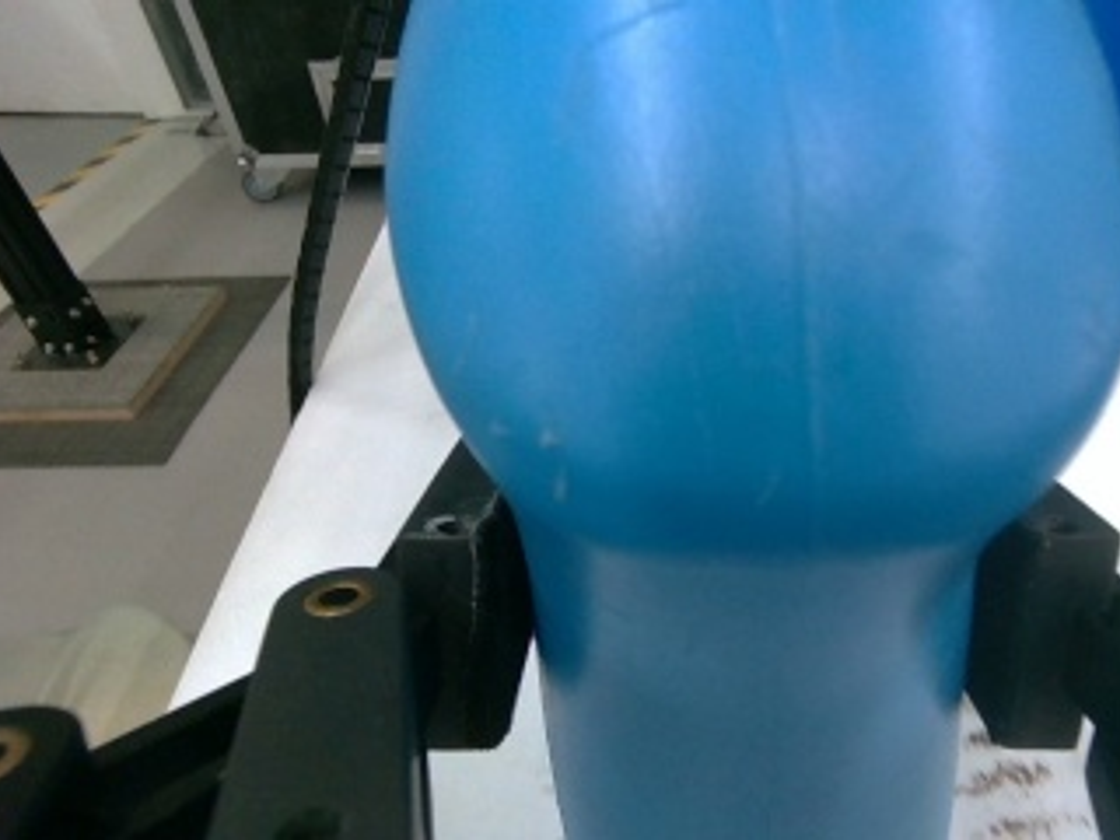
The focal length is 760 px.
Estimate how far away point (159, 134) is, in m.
2.481
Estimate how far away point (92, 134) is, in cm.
249.3
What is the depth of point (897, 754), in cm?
7.7
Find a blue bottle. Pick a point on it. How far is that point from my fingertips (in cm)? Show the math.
Where the fingertips would meet: pixel (709, 463), depth ≈ 11.2 cm
Blue bottle: pixel (761, 215), depth ≈ 4.8 cm
Ahead = object depth − fingertip depth = 4.8 − 11.2 = -6.4 cm
Right of the fingertips ≈ -0.2 cm
Down from the fingertips ≈ -1.9 cm
Total distance = √(ahead² + right² + down²) = √((-6.4)² + (-0.2)² + (-1.9)²) = 6.7 cm
